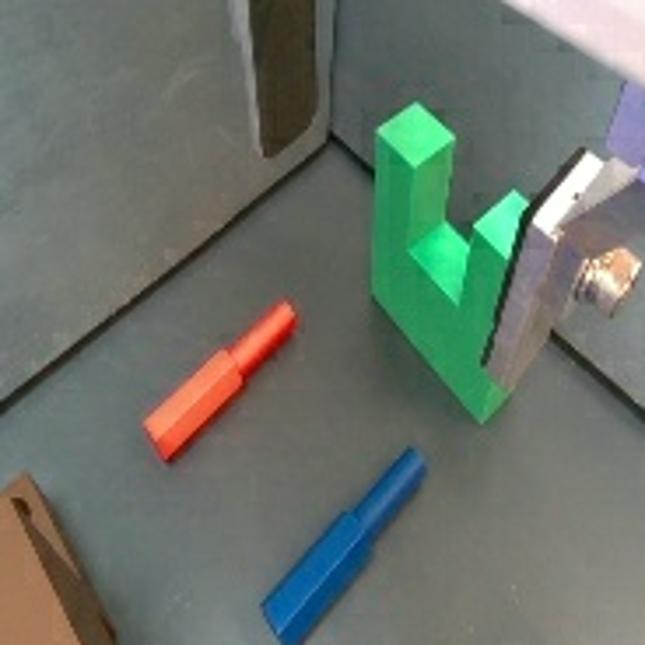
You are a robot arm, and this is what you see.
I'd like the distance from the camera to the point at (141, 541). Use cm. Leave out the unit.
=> 29.4
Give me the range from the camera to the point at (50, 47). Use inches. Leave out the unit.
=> 13.3
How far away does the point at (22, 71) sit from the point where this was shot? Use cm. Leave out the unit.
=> 33.0
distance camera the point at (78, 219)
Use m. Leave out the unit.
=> 0.348
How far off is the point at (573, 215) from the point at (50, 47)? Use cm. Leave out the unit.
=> 33.1
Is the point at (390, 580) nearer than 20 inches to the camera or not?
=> Yes.
